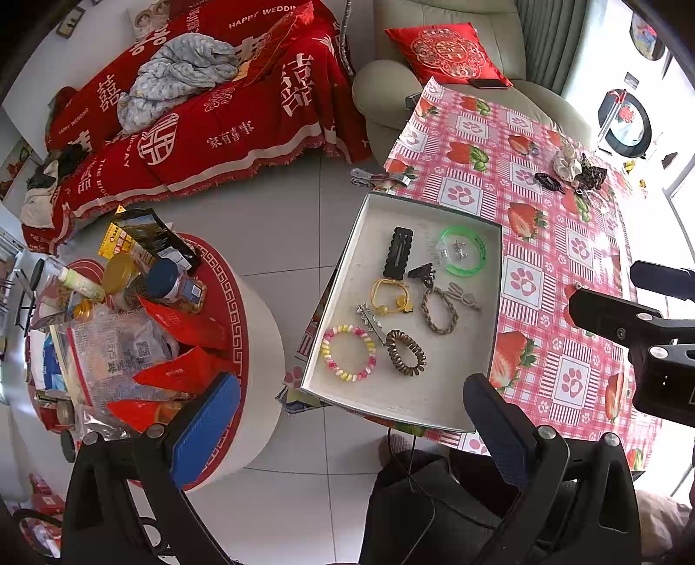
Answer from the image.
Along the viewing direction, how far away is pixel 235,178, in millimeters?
Roughly 1085 millimeters from the viewpoint.
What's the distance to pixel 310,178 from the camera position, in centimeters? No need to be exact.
114 centimeters from the camera.
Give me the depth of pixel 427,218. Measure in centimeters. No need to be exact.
It's about 38 centimeters away.
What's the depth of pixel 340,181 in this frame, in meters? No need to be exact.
It's roughly 1.12 meters from the lens.
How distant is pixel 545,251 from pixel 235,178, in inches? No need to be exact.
My estimate is 48 inches.
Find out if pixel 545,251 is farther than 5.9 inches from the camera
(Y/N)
Y
